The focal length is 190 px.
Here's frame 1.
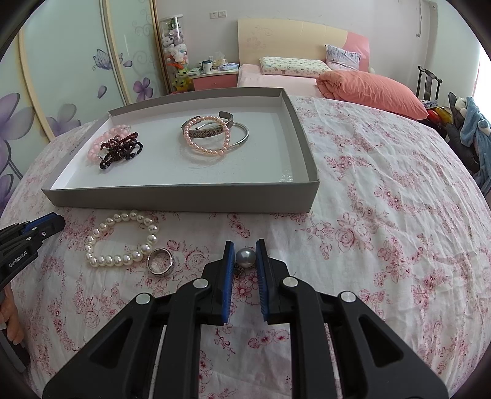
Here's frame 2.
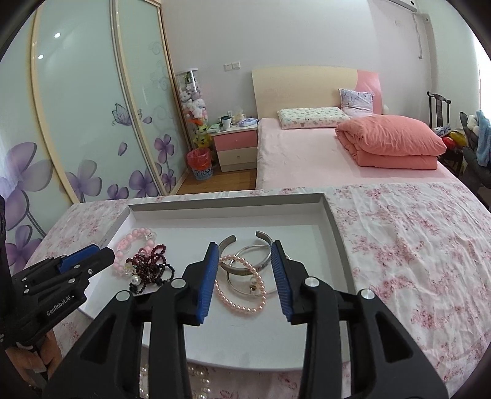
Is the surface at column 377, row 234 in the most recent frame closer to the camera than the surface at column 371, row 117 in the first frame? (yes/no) Yes.
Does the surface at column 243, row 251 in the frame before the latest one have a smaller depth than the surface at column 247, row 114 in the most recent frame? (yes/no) Yes.
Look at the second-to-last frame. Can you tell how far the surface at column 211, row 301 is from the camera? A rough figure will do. 7 cm.
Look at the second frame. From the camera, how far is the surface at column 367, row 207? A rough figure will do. 25 cm.
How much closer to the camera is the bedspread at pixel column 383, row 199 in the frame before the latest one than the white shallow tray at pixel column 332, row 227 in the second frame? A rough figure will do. 5 cm.
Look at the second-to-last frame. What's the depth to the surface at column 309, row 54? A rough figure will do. 148 cm.
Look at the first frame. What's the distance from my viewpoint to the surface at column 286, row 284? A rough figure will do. 8 cm.
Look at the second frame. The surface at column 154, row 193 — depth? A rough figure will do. 153 cm.
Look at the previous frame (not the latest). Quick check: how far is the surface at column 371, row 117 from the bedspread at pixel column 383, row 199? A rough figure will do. 22 cm.
